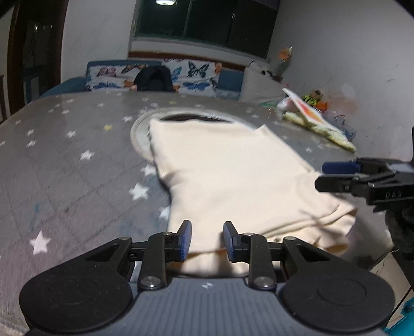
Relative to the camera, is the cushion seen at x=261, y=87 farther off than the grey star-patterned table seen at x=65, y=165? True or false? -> true
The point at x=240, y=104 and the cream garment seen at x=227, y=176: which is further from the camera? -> The point at x=240, y=104 sits farther back.
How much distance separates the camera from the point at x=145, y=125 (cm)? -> 37.2 centimetres, roughly.
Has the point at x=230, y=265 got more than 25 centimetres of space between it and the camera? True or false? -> false
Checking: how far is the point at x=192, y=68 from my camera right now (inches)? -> The point at x=192, y=68 sits about 66.1 inches away.
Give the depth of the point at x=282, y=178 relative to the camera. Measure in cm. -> Roughly 27.8 centimetres from the viewpoint.
